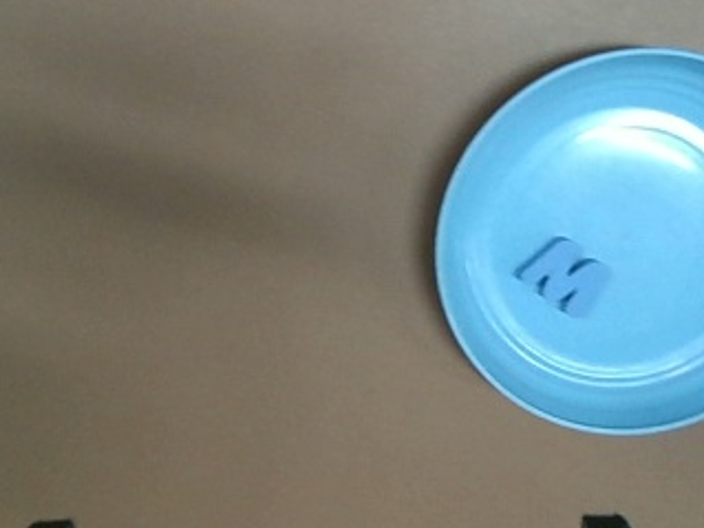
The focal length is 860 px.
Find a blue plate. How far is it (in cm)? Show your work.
Location: (641, 224)
Edges: (637, 49), (637, 431)
Size in the image = 431 − 49 = 382 px
Real size ≈ 19.4 cm
Distance from the camera = focal length × real size / size in the image = 860 × 19.4 / 382 = 43.7 cm
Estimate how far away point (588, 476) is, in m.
0.473
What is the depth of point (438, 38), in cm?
41.8
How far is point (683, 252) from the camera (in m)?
0.438
